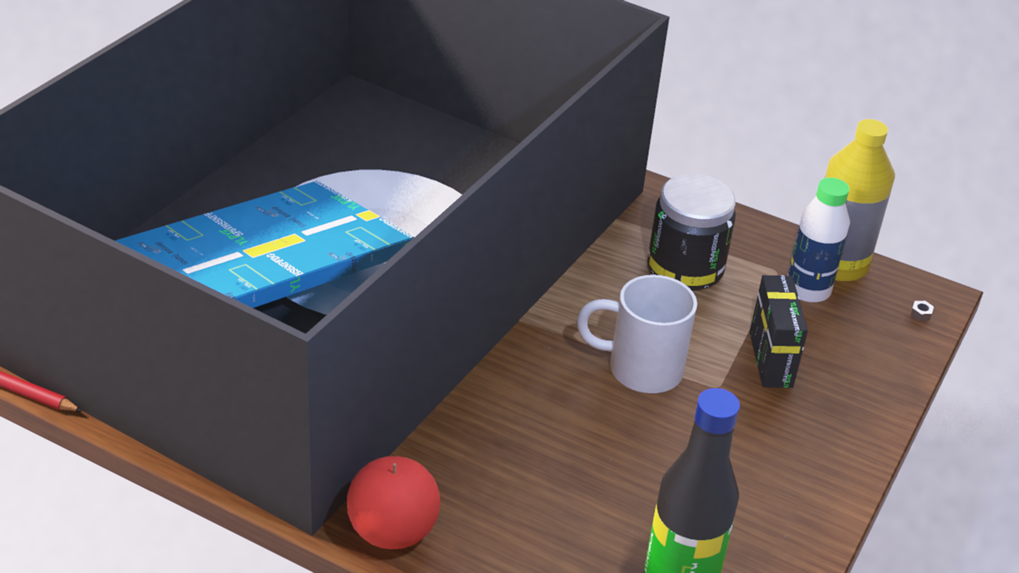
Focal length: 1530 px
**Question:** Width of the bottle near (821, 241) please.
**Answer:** ~0.05m

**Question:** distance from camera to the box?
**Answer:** ~1.41m

